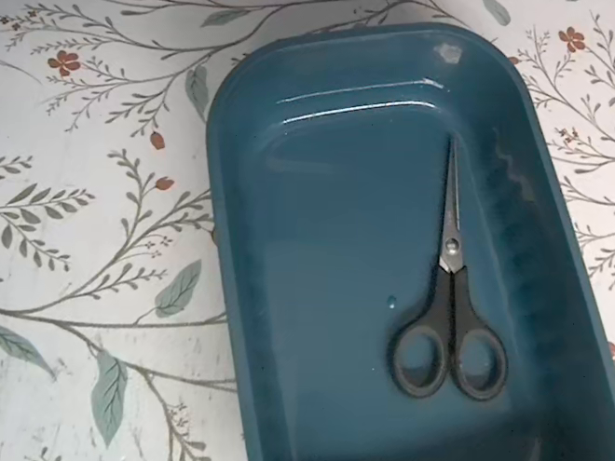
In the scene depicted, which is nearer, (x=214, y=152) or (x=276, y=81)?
(x=214, y=152)

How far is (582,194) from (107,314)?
10.82 inches

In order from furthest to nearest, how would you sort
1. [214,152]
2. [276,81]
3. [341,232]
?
[341,232] > [276,81] > [214,152]

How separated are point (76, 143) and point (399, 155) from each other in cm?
17.5

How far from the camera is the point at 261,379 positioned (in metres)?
0.32

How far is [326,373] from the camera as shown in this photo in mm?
336

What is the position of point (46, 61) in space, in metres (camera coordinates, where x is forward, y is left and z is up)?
(0.368, 0.140, 0.090)

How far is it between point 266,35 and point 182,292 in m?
0.15

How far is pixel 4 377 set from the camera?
1.090 feet

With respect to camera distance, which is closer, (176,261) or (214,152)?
(214,152)

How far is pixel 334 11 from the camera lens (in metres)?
0.39

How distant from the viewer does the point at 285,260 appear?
0.35 m

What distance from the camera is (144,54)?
0.37 m

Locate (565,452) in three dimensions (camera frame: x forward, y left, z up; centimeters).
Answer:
(31.9, -13.3, -10.5)

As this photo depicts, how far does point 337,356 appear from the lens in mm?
338

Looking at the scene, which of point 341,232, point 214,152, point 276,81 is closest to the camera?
point 214,152

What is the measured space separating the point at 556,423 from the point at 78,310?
248 millimetres

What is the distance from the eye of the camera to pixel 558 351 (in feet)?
1.04

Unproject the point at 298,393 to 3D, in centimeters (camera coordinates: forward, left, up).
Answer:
(33.3, 0.1, -7.5)

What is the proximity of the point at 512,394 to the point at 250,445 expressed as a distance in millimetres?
150

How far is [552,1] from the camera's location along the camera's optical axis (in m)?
0.40

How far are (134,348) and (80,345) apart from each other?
0.03 metres
